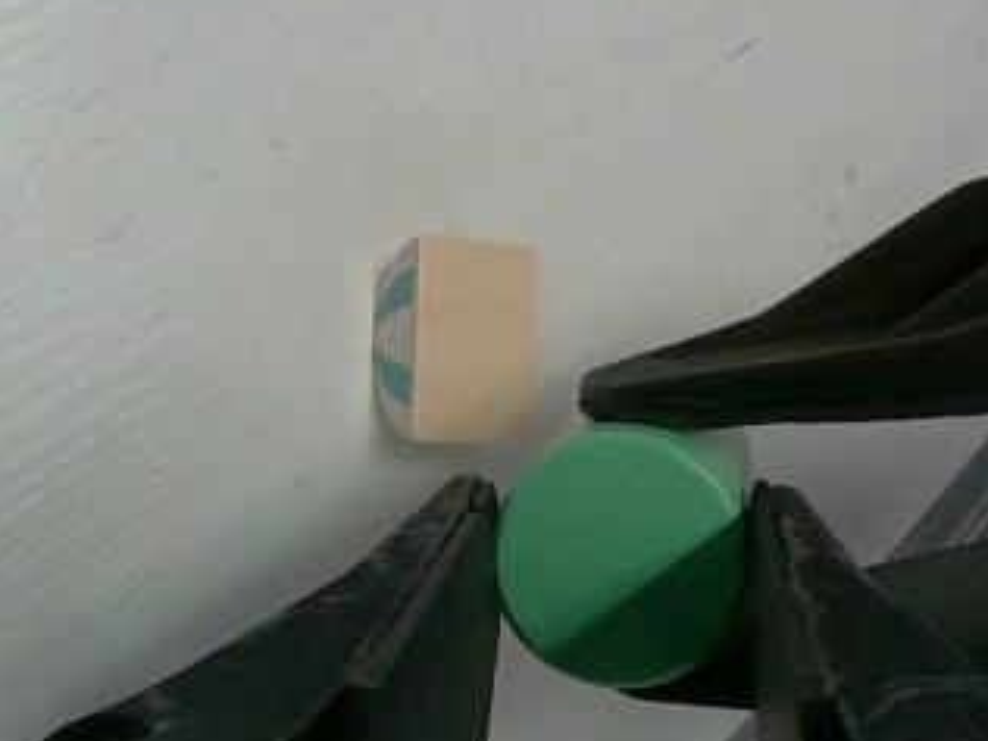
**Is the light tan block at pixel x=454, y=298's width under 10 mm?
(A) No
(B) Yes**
(A) No

